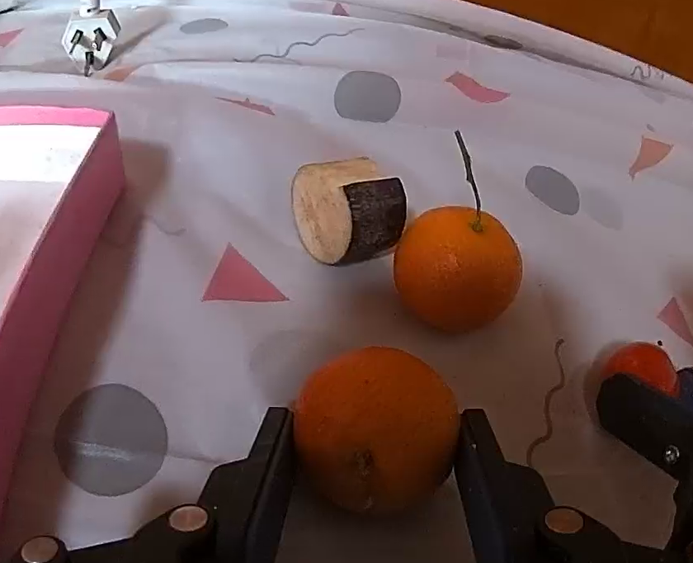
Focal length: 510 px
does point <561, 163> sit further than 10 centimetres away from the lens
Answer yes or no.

Yes.

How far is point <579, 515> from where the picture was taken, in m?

0.074 metres.

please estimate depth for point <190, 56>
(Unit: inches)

9.9 inches.

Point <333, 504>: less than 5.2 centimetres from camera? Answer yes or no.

No.

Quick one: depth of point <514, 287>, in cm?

15.3 centimetres.

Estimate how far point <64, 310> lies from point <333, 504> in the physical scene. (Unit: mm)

92 millimetres.

